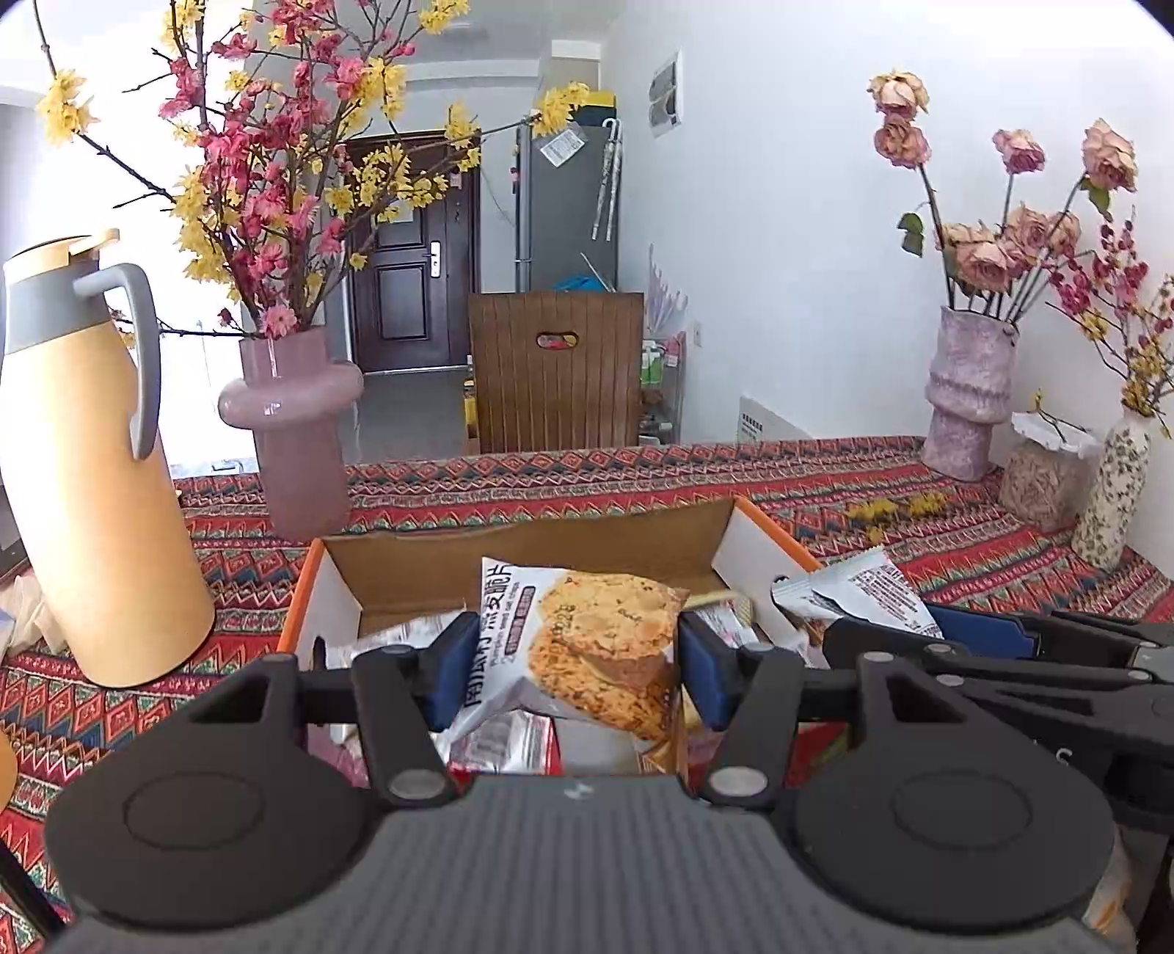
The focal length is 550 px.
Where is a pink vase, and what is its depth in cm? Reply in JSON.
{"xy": [293, 425], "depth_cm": 44.5}
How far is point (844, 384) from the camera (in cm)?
114.3
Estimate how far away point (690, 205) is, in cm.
186.2
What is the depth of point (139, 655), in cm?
28.0
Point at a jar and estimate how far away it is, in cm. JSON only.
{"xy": [1041, 478], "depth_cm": 49.5}
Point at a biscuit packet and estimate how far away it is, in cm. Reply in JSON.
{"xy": [587, 646], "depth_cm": 12.6}
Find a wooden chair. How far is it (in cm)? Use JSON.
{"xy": [555, 370], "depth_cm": 120.8}
